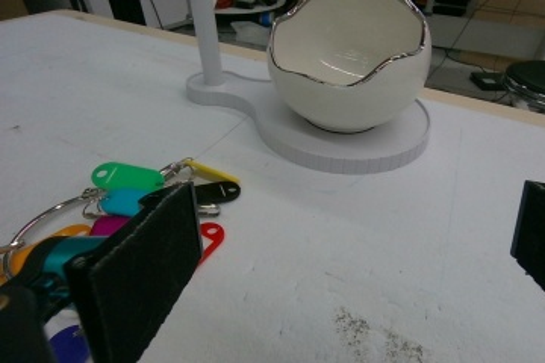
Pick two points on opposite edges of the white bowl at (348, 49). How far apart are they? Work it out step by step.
Actual size ~ 12.1 cm
Edges: (268, 66), (427, 66)
Size in pixels = 427 - 268 = 159 px
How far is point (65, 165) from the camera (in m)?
0.253
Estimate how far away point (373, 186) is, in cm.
25.5
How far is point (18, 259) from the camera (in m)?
0.181
